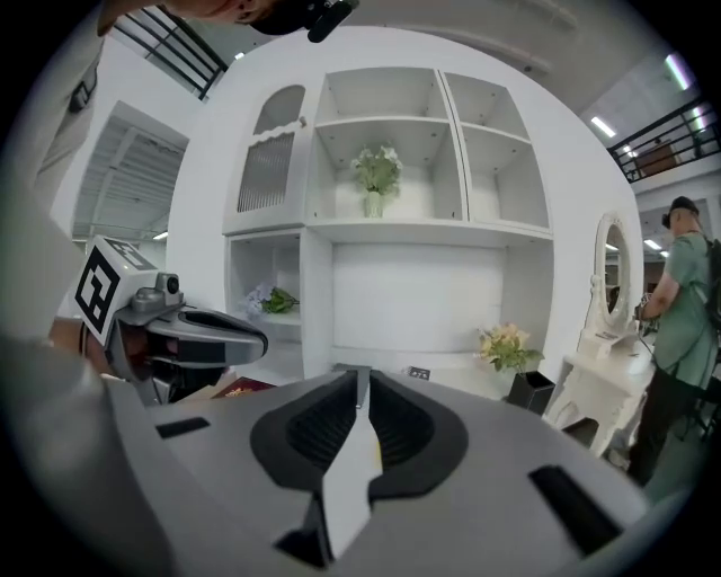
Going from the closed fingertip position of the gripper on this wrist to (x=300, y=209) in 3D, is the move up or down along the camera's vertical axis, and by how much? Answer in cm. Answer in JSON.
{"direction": "up", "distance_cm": 25.4}

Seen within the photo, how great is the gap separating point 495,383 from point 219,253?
1.383 meters

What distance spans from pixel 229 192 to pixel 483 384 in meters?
1.085

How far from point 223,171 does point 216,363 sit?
3.791 ft

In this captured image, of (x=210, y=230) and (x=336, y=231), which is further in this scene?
(x=210, y=230)

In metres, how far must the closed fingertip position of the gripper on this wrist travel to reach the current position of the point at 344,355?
0.616

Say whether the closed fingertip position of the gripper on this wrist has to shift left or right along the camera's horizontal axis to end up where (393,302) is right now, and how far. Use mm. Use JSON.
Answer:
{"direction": "right", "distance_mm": 123}

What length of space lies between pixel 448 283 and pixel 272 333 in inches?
29.61

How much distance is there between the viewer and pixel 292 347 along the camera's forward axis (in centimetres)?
68.9

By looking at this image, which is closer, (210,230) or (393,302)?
(393,302)

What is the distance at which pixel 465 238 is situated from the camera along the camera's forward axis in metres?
0.470

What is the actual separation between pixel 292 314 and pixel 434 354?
54.5 cm

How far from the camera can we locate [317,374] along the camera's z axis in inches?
19.92

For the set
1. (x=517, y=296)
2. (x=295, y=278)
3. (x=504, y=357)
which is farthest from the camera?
(x=295, y=278)

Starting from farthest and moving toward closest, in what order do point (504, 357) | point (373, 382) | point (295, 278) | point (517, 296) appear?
point (295, 278)
point (517, 296)
point (504, 357)
point (373, 382)

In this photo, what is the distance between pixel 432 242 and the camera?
0.588 metres

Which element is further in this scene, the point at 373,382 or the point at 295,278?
the point at 295,278

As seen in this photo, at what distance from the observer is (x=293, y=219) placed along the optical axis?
15.60 inches

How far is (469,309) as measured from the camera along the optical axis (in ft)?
2.003

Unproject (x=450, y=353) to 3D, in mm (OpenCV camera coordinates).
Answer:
(349, 263, 622)

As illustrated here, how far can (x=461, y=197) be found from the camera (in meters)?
0.354

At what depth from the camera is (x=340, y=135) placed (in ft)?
1.397

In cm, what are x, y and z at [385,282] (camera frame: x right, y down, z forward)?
(8.5, -2.3, 64.8)

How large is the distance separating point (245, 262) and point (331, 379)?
0.593m

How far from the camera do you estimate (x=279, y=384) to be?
505 millimetres

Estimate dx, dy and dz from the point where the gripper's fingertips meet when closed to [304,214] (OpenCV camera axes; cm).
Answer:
(-14.2, -23.9, 28.9)

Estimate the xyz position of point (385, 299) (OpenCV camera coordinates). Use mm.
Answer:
(86, 42, 654)
